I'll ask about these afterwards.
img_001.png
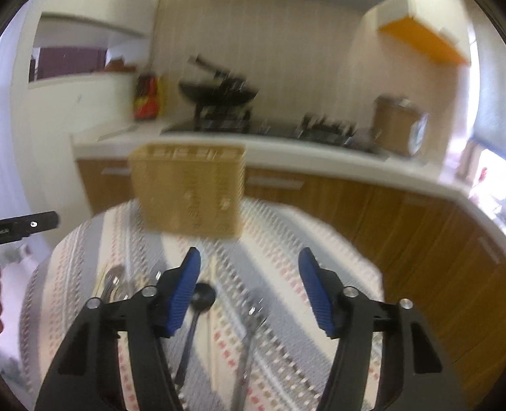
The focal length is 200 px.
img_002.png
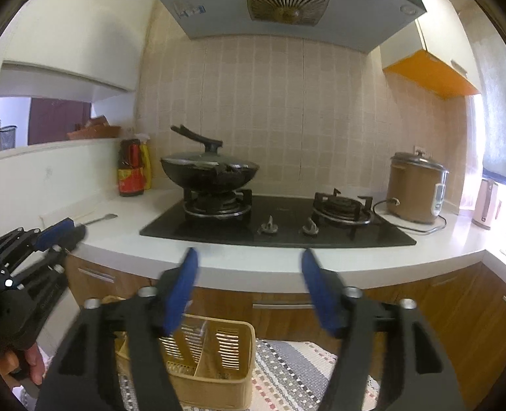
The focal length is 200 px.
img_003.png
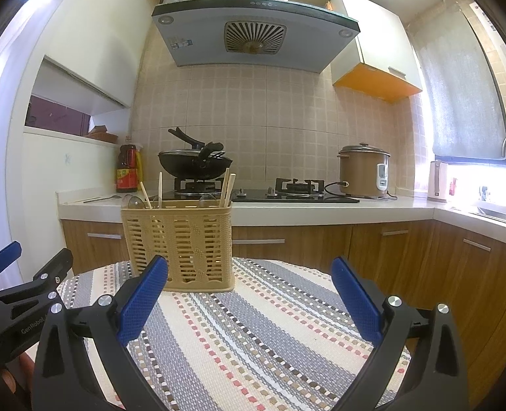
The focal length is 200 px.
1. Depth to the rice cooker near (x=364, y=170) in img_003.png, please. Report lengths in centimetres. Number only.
82
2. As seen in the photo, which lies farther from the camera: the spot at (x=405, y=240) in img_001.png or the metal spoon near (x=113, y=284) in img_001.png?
spot at (x=405, y=240) in img_001.png
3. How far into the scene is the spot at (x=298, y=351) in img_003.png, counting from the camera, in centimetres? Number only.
19
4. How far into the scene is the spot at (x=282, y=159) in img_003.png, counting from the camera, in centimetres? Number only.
110
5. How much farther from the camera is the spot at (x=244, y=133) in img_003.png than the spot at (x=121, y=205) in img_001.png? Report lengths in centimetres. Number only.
66
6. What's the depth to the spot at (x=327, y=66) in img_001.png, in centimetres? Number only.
80
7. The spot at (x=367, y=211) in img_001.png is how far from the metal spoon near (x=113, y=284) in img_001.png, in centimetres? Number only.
66
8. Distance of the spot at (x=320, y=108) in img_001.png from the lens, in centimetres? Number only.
92
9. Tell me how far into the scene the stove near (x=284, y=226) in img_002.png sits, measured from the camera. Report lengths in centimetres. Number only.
52
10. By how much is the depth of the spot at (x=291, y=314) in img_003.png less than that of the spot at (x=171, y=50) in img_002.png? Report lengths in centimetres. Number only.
45
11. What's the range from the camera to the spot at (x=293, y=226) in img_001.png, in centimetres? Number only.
38
